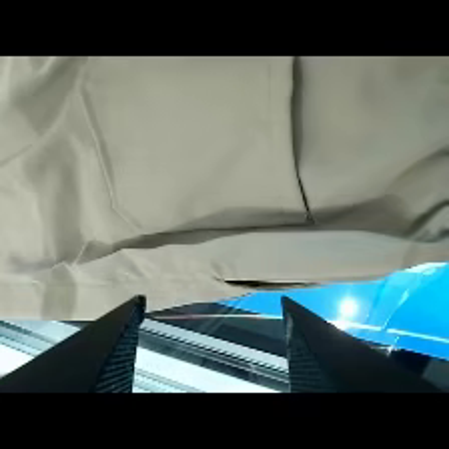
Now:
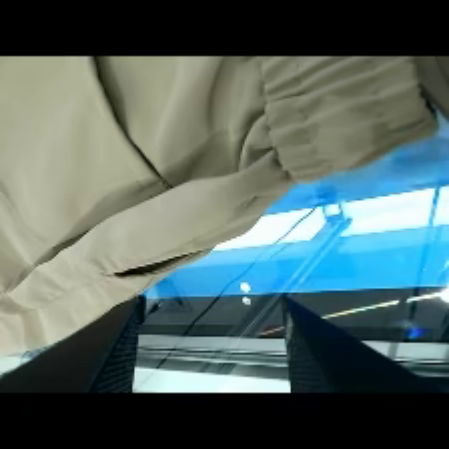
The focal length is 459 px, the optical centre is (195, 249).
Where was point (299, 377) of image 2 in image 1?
on the gripper
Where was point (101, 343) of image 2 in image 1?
on the gripper
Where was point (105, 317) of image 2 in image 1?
on the gripper
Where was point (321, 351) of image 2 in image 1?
on the gripper
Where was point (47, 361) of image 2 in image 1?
on the gripper
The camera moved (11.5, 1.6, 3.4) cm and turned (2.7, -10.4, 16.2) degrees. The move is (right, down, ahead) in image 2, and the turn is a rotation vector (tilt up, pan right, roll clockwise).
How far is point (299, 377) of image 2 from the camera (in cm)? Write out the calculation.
Same point in image 1: it moves with the camera, so can't triangulate
Depth by eye ≈ 14.7 cm
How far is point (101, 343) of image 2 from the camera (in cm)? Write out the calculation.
Same point in image 1: it moves with the camera, so can't triangulate
Depth by eye ≈ 11.9 cm
